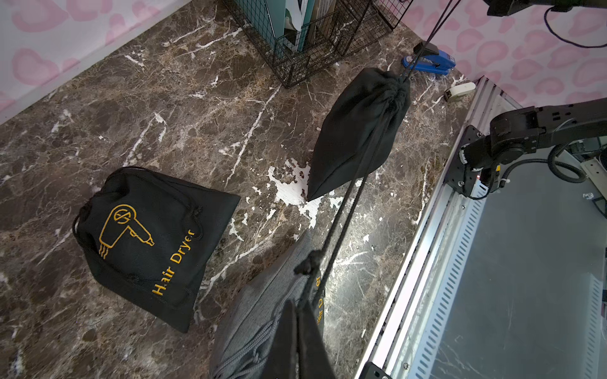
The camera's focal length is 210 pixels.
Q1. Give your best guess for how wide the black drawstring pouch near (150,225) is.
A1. 7.2 in

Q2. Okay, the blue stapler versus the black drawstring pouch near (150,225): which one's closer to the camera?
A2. The black drawstring pouch

